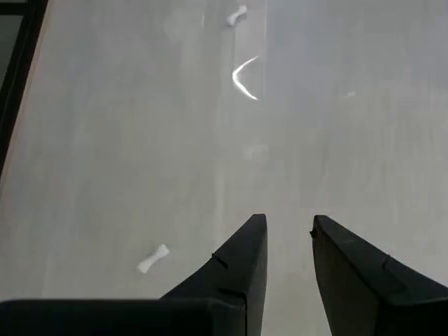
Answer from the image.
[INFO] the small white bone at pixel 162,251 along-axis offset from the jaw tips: 0.112 m
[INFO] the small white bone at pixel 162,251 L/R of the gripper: Left
